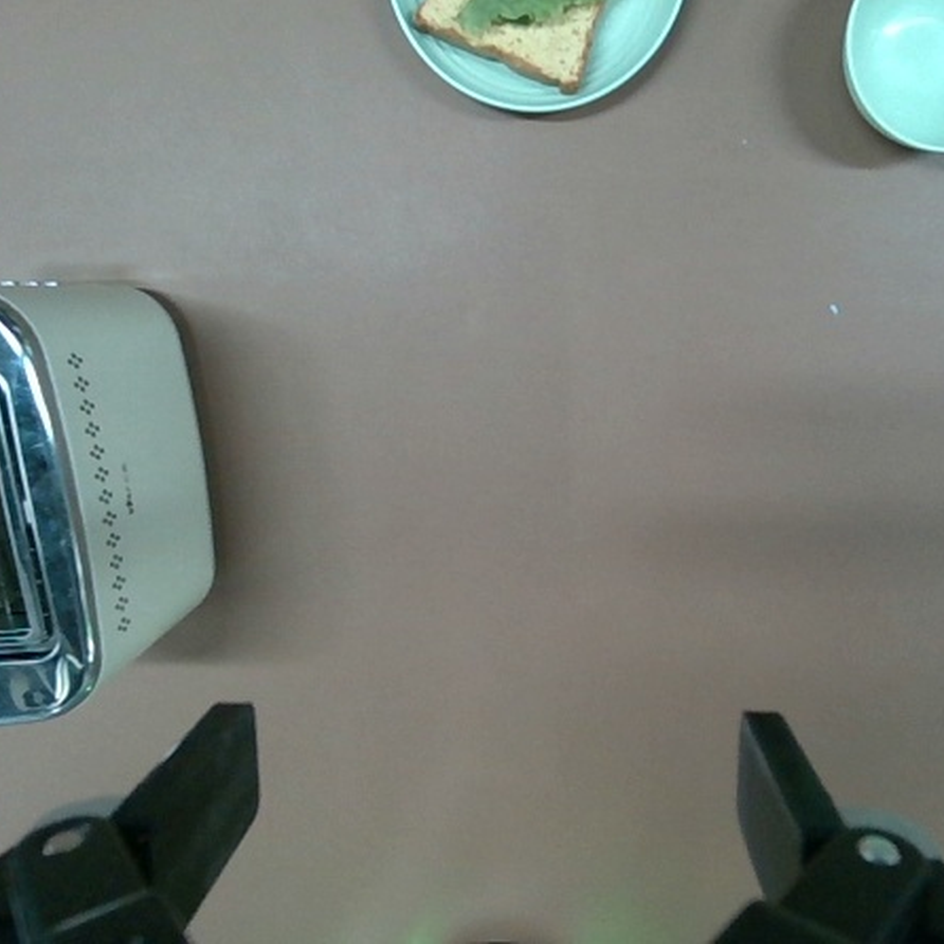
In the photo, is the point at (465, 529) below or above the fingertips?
Above.
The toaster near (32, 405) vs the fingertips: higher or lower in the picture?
Higher.
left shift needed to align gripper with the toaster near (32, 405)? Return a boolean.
True
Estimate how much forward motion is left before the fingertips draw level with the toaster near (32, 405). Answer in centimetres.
27.7 centimetres.
